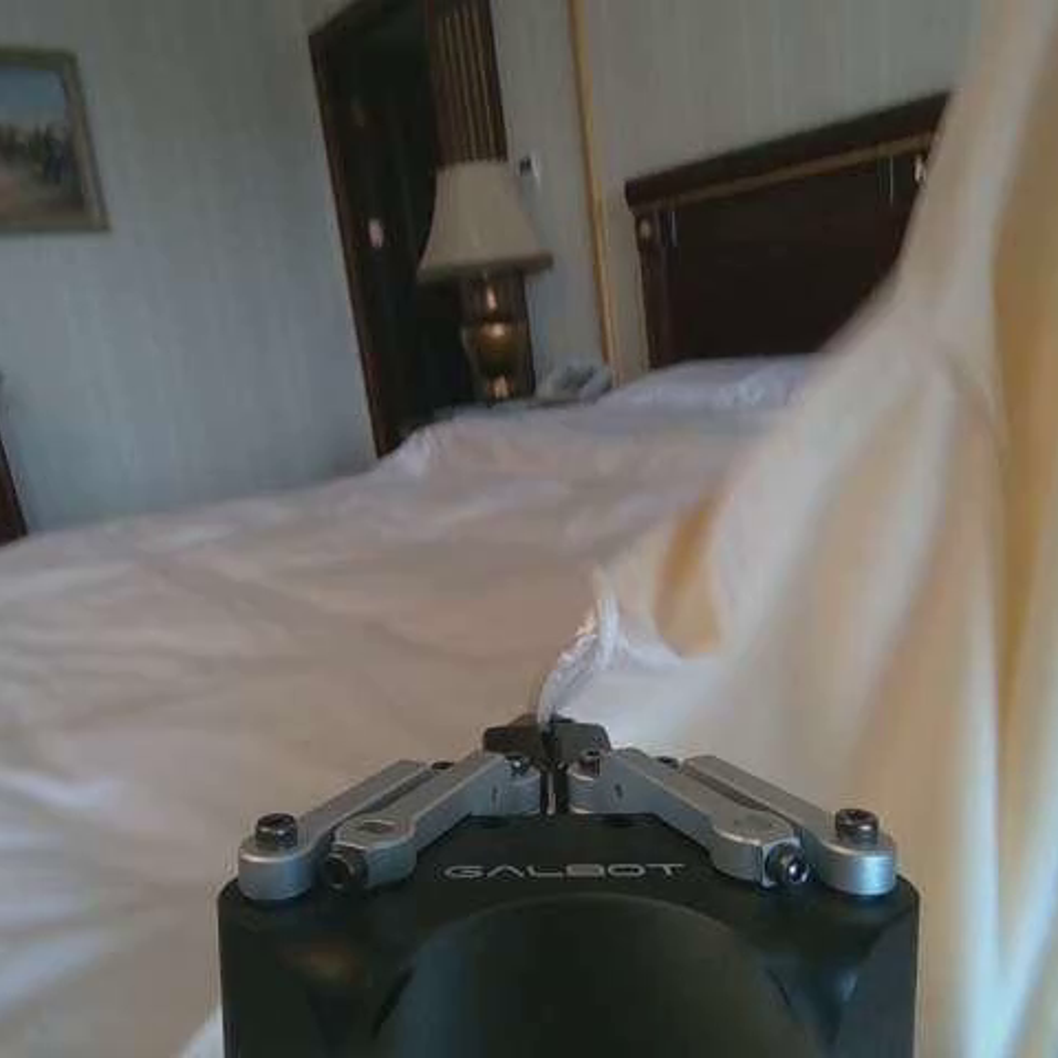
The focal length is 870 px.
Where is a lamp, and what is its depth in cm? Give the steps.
Location: (483, 241)
Edge pixels: (469, 357), (501, 161)
Span in pixels = √((501 − 469)² + (357 − 161)²) = 199 px
Real span ≈ 59.5 cm
Distance = focal length × real span / span in pixels = 870 × 59.5 / 199 = 260.1 cm
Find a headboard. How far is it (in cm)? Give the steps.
Location: (768, 241)
Edge pixels: (773, 142), (827, 337)
Span in pixels = √((827 − 773)² + (337 − 142)²) = 202 px
Real span ≈ 48.3 cm
Distance = focal length × real span / span in pixels = 870 × 48.3 / 202 = 208.0 cm
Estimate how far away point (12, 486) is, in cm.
274.2
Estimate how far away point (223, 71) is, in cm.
344.7
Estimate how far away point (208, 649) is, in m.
0.795
